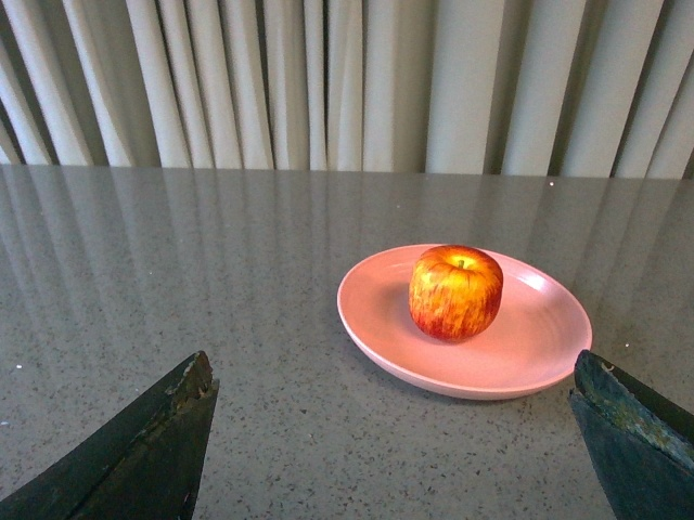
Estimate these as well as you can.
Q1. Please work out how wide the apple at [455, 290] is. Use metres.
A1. 0.07 metres

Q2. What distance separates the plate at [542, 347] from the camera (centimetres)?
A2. 33 centimetres

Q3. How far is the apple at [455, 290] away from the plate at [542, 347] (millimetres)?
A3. 93 millimetres

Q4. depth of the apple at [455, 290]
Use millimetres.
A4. 298 millimetres

